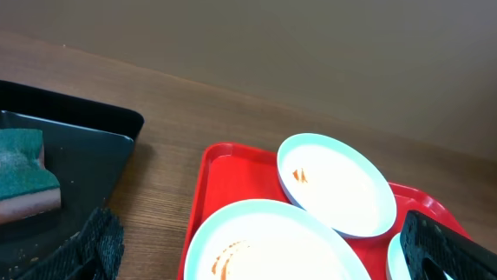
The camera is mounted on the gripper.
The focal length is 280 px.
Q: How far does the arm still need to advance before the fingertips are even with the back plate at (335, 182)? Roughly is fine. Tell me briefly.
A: Approx. 28cm.
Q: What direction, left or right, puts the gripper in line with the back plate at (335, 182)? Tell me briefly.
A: That's right.
